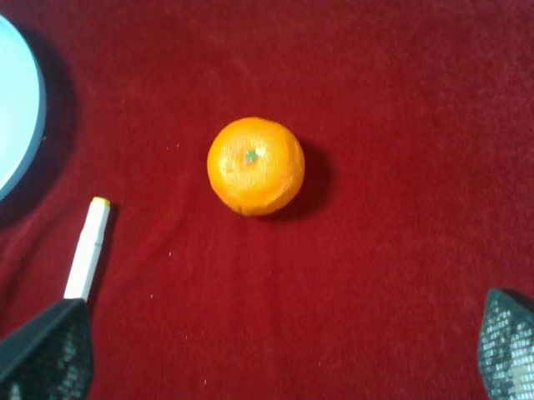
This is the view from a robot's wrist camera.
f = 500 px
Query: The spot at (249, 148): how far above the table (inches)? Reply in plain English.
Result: Its height is 2.1 inches.
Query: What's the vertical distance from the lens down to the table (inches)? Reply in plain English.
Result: The camera is at 15.7 inches.
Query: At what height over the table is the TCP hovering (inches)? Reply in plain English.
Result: The drop is 10.9 inches.
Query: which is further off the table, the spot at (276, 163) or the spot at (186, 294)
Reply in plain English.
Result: It's the spot at (276, 163).
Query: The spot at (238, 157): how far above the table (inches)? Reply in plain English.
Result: Its height is 2.1 inches.
